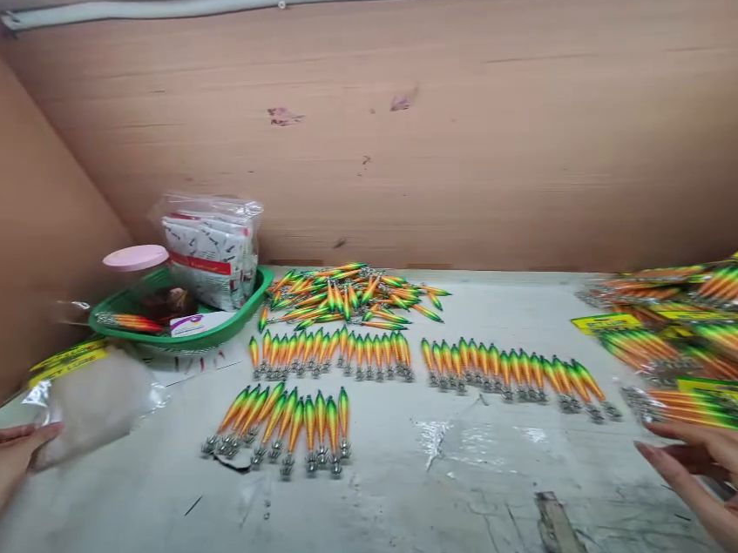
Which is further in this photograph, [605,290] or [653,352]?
[605,290]

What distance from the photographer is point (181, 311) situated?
49.4cm

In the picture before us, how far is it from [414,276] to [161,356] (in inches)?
20.56

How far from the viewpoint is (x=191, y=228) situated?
43.5 centimetres

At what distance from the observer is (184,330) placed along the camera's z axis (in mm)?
459

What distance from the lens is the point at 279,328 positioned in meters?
0.500

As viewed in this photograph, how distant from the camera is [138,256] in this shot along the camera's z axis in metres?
0.396

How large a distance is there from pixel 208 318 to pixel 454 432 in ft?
1.501

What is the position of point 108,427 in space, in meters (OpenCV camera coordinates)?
(-0.344, 0.265, 0.334)

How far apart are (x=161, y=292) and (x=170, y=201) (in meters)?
0.229

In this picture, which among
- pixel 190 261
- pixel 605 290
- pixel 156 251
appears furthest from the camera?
pixel 605 290

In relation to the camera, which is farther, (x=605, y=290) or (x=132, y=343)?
(x=605, y=290)

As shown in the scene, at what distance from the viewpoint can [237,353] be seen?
448 millimetres

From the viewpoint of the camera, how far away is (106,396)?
0.362 meters

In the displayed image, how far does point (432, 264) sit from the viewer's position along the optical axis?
1.991 ft

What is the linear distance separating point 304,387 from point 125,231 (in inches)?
23.13

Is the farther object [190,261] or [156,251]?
[190,261]

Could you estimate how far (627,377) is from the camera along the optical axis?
0.447 m

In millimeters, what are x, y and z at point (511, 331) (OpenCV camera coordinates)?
(250, 129, 526)

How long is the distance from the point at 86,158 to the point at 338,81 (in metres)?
0.450

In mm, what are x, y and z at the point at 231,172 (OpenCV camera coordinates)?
(-236, -236, 435)

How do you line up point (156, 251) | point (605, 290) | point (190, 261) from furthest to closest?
point (605, 290)
point (190, 261)
point (156, 251)

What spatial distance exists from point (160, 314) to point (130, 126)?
425 millimetres
